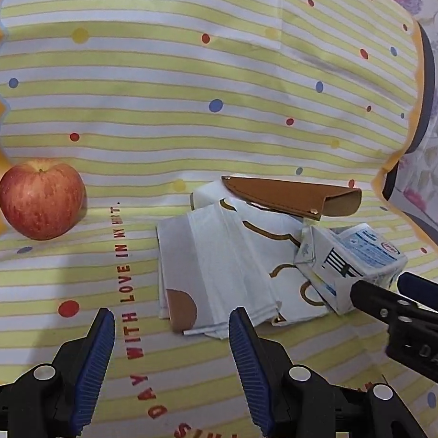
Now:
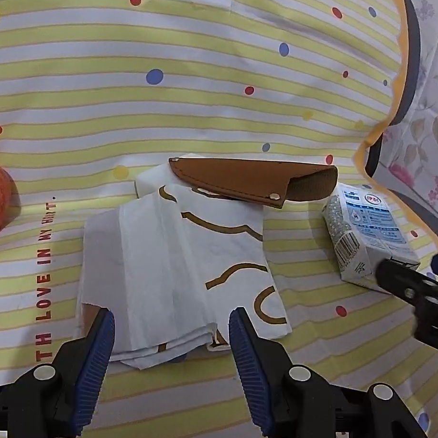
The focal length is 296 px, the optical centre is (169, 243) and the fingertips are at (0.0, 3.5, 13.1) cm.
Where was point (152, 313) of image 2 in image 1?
[228, 295]
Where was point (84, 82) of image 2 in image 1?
[157, 105]
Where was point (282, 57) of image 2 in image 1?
[318, 93]
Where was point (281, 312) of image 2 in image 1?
[319, 298]
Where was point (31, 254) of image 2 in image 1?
[109, 248]
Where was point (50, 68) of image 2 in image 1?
[129, 89]
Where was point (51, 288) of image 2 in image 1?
[132, 276]
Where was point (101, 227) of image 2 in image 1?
[173, 229]
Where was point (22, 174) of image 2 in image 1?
[92, 179]
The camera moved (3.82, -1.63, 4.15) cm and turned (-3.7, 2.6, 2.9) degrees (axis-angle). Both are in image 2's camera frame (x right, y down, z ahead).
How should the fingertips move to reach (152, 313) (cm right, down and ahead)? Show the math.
In image 1: (228, 295)
Lens distortion: small
Without the rotation = (228, 295) rotated by (3.7, -2.6, -2.9) degrees = (216, 273)
Parallax in x = 216 − 152 = 64 px
Pixels from centre = 216 − 169 = 47 px
Depth = (focal length × move right − pixels from centre × move ahead) ÷ parallax = (296 × 3.82 − 47 × 4.15) ÷ 64 = (1130.72 − 195.05) ÷ 64 = 935.67 ÷ 64 = 14.6 cm
Right of the camera = (x − centre x) × depth ÷ focal length = (152 − 169) × 14.6 ÷ 296 = -0.8 cm
Down from the camera = (y − centre y) × depth ÷ focal length = (313 − 243) × 14.6 ÷ 296 = 3.5 cm
Offset = (right, down, depth) − fingertips = (-0.8, 3.5, 14.6) − (0.0, 3.5, 13.1) = (-0.8, 0.0, 1.5) cm
Between the fingers? maybe
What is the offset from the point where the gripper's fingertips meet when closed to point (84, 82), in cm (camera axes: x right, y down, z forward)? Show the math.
In image 1: (157, 105)
Lens distortion: too large to triangulate
Depth by eye ≈ 20.0 cm
Right of the camera ≈ -6.7 cm
Down from the camera ≈ -12.6 cm
Offset = (right, down, depth) − fingertips = (-6.7, -12.6, 20.0) − (0.0, 3.5, 13.1) = (-6.7, -16.1, 6.9) cm
Between the fingers? no
